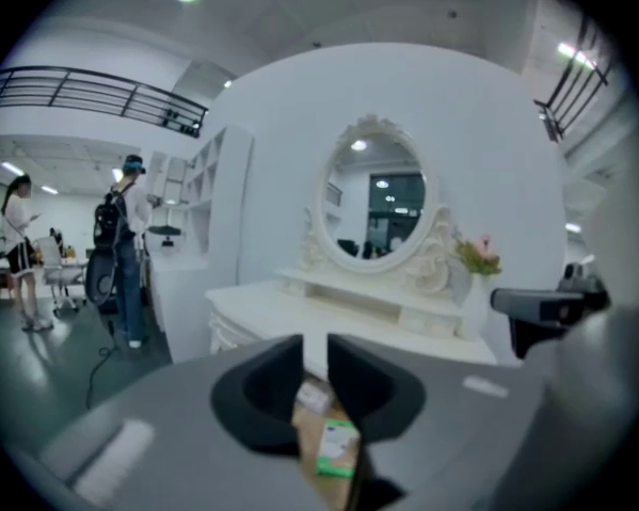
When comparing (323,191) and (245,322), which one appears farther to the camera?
(323,191)

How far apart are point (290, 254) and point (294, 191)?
0.37 metres

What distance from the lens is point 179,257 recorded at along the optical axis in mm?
1180

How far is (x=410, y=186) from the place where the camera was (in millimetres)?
567

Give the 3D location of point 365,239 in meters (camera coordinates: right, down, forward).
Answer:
(0.197, -0.069, 0.676)

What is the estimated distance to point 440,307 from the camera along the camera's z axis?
1.352ft

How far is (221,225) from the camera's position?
1.05m

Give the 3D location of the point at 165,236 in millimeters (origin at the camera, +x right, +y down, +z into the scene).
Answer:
(-1996, -252, 1588)

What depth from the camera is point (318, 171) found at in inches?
28.86

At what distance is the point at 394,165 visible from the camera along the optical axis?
0.60 meters

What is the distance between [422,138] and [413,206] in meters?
0.32

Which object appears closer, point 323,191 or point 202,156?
point 323,191

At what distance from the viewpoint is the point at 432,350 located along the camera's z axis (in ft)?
1.09

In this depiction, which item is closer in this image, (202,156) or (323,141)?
(323,141)

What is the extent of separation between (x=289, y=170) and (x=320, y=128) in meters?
0.31

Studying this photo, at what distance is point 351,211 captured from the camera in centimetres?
71.1

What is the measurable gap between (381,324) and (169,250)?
2470 millimetres
